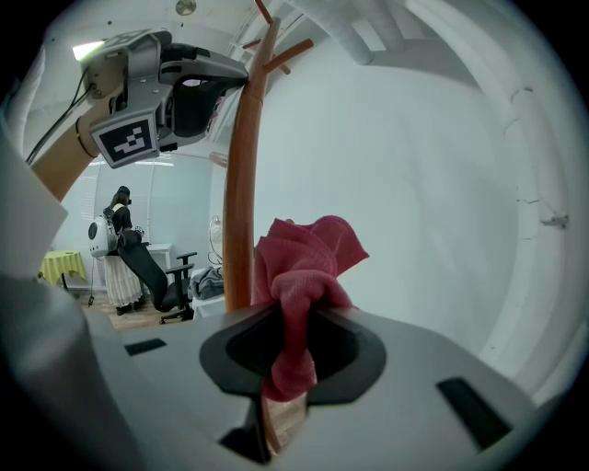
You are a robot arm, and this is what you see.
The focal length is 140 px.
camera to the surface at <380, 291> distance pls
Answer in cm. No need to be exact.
47
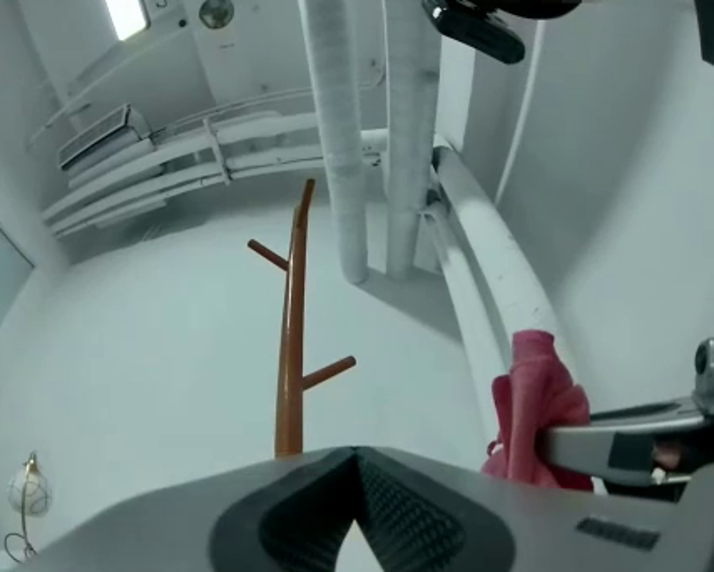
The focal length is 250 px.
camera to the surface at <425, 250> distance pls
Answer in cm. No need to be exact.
120
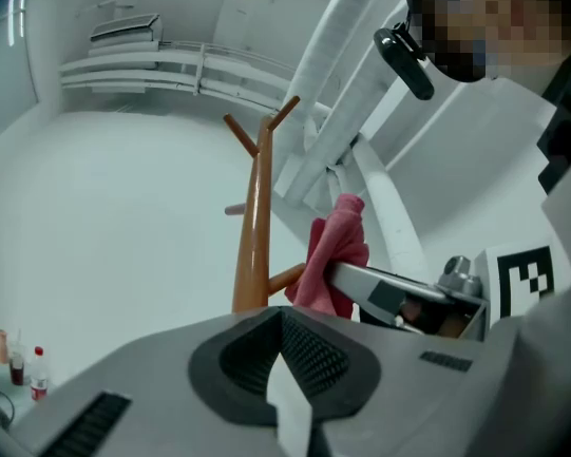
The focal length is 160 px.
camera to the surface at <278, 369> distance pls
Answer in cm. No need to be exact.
49
